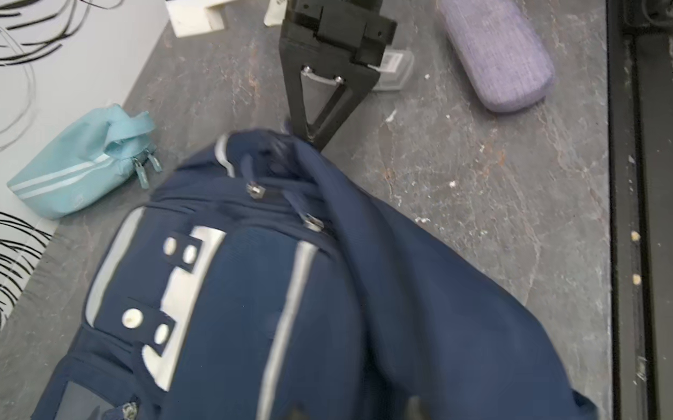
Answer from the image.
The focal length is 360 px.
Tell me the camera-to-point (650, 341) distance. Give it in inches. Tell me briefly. 8.3 inches from the camera.
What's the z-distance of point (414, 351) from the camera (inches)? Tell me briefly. Approximately 7.0 inches.
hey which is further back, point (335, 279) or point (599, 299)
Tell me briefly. The farther one is point (599, 299).
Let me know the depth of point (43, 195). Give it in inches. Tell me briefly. I'd say 21.4 inches.
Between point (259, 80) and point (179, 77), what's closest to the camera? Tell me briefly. Point (259, 80), it seems.
